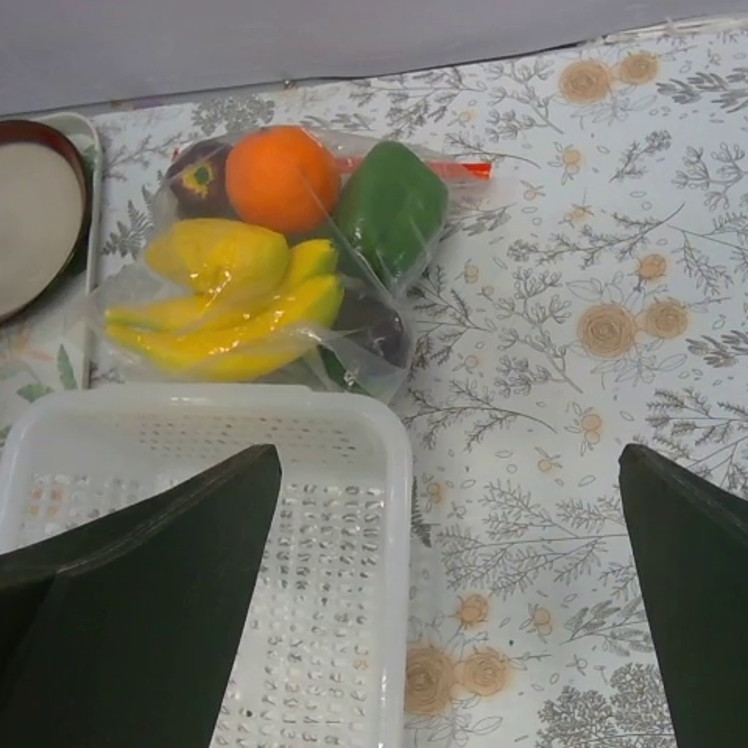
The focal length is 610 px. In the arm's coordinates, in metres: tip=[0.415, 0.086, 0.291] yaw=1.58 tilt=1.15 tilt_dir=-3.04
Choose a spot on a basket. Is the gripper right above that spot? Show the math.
Basket: at (318, 669)
Spot straight below the gripper: (537, 514)
Error right in the image ≈ -0.151 m
Error up in the image ≈ -0.101 m
Image right, in the arm's axes = (cos(yaw), sin(yaw)) = (cos(1.58), sin(1.58)) = (-0.009, 1.000)
Image up, in the arm's axes = (-sin(yaw), cos(yaw)) = (-1.000, -0.009)
Move = error right · image right + error up · image up = -0.151 · (-0.009, 1.000) + (-0.101) · (-1.000, -0.009) = (0.102, -0.150) m
Goal = tip + move = (0.415, 0.086) + (0.102, -0.150) = (0.517, -0.064) m
Length of the move = √(0.102² + (-0.150)²) = 0.181 m
Lined up (within 0.02 m)? 0.181 ≥ 0.02, so no
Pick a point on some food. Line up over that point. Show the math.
Food: at (284, 178)
Spot straight below the gripper: (537, 514)
Error right in the image ≈ -0.142 m
Error up in the image ≈ 0.204 m
Image right, in the arm's axes = (cos(yaw), sin(yaw)) = (cos(1.58), sin(1.58)) = (-0.009, 1.000)
Image up, in the arm's axes = (-sin(yaw), cos(yaw)) = (-1.000, -0.009)
Move = error right · image right + error up · image up = -0.142 · (-0.009, 1.000) + 0.204 · (-1.000, -0.009) = (-0.203, -0.144) m
Goal = tip + move = (0.415, 0.086) + (-0.203, -0.144) = (0.212, -0.058) m
Length of the move = √((-0.203)² + (-0.144)²) = 0.249 m
Lined up before moving (within 0.02 m)? 0.249 ≥ 0.02, so no
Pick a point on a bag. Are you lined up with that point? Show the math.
Bag: at (281, 264)
Spot straight below the gripper: (537, 514)
Error right in the image ≈ -0.140 m
Error up in the image ≈ 0.145 m
Image right, in the arm's axes = (cos(yaw), sin(yaw)) = (cos(1.58), sin(1.58)) = (-0.009, 1.000)
Image up, in the arm's axes = (-sin(yaw), cos(yaw)) = (-1.000, -0.009)
Move = error right · image right + error up · image up = -0.140 · (-0.009, 1.000) + 0.145 · (-1.000, -0.009) = (-0.144, -0.141) m
Goal = tip + move = (0.415, 0.086) + (-0.144, -0.141) = (0.271, -0.055) m
Length of the move = √((-0.144)² + (-0.141)²) = 0.202 m
Lined up (within 0.02 m)? 0.202 ≥ 0.02, so no
